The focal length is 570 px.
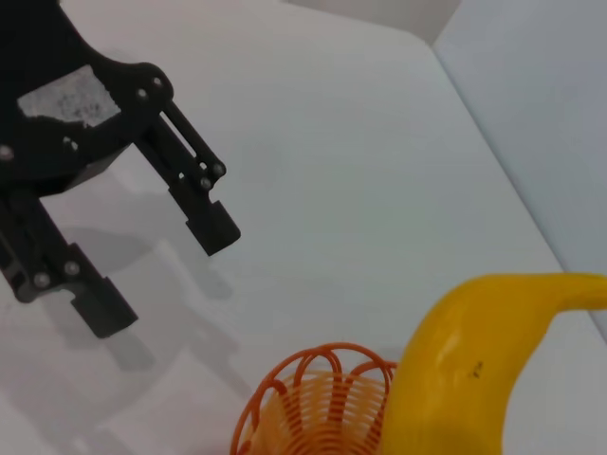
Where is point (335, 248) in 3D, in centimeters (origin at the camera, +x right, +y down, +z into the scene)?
(1.6, 1.3, 36.4)

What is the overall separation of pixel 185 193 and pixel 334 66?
0.30 meters

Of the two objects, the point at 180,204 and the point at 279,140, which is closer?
the point at 180,204

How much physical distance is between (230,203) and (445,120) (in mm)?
245

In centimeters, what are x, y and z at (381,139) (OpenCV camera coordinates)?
(5.8, -7.1, 45.9)

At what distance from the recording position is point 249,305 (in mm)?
313

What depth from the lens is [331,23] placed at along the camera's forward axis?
1.807 ft

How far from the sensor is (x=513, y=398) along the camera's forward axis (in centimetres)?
34.2

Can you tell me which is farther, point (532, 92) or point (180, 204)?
point (532, 92)

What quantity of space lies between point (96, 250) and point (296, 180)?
0.14 meters

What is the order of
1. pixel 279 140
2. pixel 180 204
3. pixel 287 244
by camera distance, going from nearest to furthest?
pixel 180 204 < pixel 287 244 < pixel 279 140

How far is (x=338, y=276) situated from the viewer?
35.1 centimetres

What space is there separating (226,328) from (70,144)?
0.14m

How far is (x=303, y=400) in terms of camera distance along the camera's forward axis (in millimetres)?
260

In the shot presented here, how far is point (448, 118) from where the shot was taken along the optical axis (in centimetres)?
52.0

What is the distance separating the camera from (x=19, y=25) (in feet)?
0.61

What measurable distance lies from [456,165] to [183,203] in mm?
296

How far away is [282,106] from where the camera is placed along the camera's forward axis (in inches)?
17.24

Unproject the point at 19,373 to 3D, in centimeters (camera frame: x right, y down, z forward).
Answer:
(-12.4, 6.2, 24.9)

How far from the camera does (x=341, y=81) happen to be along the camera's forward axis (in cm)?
49.2

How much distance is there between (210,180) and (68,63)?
2.67 inches

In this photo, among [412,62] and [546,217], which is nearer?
[546,217]

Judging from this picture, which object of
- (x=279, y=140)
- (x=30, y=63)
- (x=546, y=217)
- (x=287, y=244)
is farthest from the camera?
(x=546, y=217)
